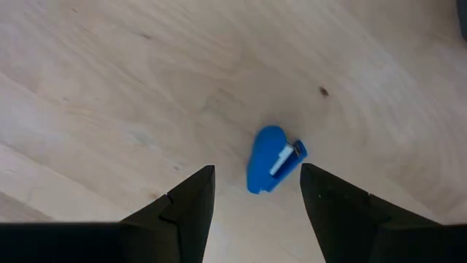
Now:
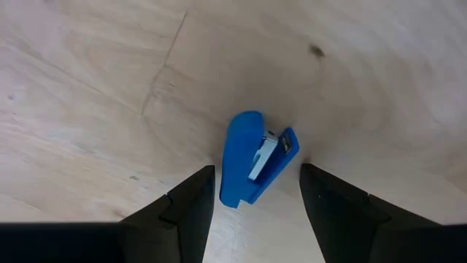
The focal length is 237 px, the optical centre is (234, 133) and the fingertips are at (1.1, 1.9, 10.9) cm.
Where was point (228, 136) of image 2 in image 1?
[256, 142]
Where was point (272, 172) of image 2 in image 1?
[286, 170]
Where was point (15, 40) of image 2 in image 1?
[114, 59]
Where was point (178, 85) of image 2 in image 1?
[225, 103]
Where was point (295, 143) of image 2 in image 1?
[304, 151]
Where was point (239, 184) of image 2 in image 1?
[262, 177]
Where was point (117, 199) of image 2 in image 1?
[155, 185]
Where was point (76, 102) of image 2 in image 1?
[146, 106]
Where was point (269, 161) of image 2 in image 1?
[286, 162]
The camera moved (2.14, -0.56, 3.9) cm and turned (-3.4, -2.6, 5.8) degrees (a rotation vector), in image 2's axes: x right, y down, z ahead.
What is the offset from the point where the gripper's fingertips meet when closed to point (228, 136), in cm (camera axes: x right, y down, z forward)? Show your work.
In image 1: (256, 142)
Lens distortion: small
Corrected for the turn = (256, 142) rotated by (3.4, 2.6, -5.8) degrees = (267, 125)
Shift in x = 267 − 228 = 39 px
Pixels from centre = 267 − 234 = 33 px
Depth = (focal length × move right − pixels from centre × move ahead) ÷ shift = (237 × 2.14 − 33 × 3.9) ÷ 39 = (507.18 − 128.7) ÷ 39 = 378.48 ÷ 39 = 9.7 cm
Right of the camera = (x − centre x) × depth ÷ focal length = (228 − 234) × 9.7 ÷ 237 = -0.2 cm
Down from the camera = (y − centre y) × depth ÷ focal length = (136 − 133) × 9.7 ÷ 237 = 0.1 cm
Offset = (right, down, depth) − fingertips = (-0.2, 0.1, 9.7) − (1.1, 1.9, 10.9) = (-1.3, -1.8, -1.2) cm
Would the fingertips close on that exact spot? no
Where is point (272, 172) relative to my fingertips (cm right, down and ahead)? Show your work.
In image 1: (286, 170)
Lens distortion: small
Corrected for the turn = (286, 170) rotated by (3.4, 2.6, -5.8) degrees = (300, 150)
Shift in x = 300 − 272 = 28 px
Pixels from centre = 300 − 234 = 66 px
Depth = (focal length × move right − pixels from centre × move ahead) ÷ shift = (237 × 2.14 − 66 × 3.9) ÷ 28 = (507.18 − 257.4) ÷ 28 = 249.78 ÷ 28 = 8.9 cm
Right of the camera = (x − centre x) × depth ÷ focal length = (272 − 234) × 8.9 ÷ 237 = 1.4 cm
Down from the camera = (y − centre y) × depth ÷ focal length = (172 − 133) × 8.9 ÷ 237 = 1.5 cm
Offset = (right, down, depth) − fingertips = (1.4, 1.5, 8.9) − (1.1, 1.9, 10.9) = (0.3, -0.4, -2.0) cm
Would the fingertips close on that exact spot? maybe
